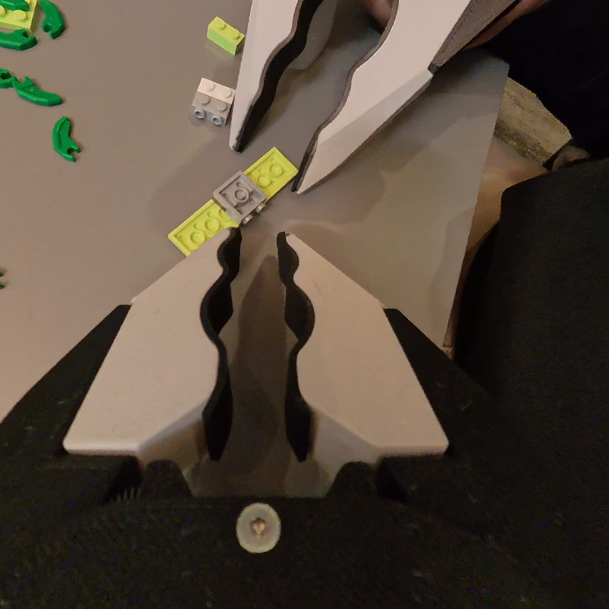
(1) Please give distance of the small lime brick at (225, 35) from the spot at pixel (162, 263). [mm] No need to be exact.
Solution: 114 millimeters
(2) How far does the small grey square plate at (240, 198) lie from the point of view of this shot? [mm] No need to be exact.
Solution: 151 millimeters
(3) Which one is closer up, the spot at pixel (352, 105) or the small lime brick at (225, 35)?
Solution: the spot at pixel (352, 105)
